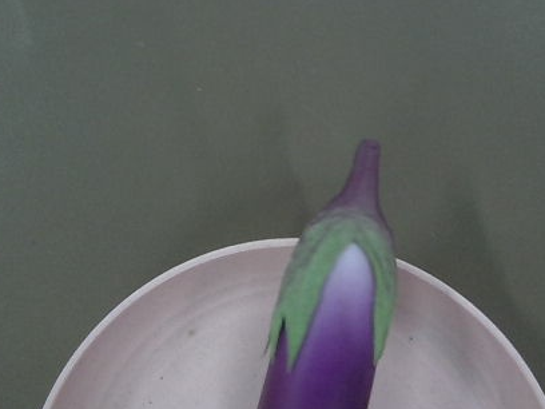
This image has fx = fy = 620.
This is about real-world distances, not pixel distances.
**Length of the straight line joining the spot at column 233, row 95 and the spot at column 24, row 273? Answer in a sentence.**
In the real scene, the spot at column 233, row 95 and the spot at column 24, row 273 are separated by 11.5 cm, point to point.

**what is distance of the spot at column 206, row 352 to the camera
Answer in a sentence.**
The depth of the spot at column 206, row 352 is 25.3 cm.

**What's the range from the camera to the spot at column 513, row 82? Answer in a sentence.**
In camera coordinates, the spot at column 513, row 82 has a depth of 25.1 cm.

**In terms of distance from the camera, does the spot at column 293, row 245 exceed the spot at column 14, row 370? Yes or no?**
No

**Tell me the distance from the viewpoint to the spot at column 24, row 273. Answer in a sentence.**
The depth of the spot at column 24, row 273 is 27.0 cm.

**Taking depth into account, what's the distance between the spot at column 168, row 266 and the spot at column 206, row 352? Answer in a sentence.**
A string stretched from the spot at column 168, row 266 to the spot at column 206, row 352 would measure 3.9 cm.

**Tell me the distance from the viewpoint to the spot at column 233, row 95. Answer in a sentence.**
The spot at column 233, row 95 has a depth from the camera of 26.5 cm.

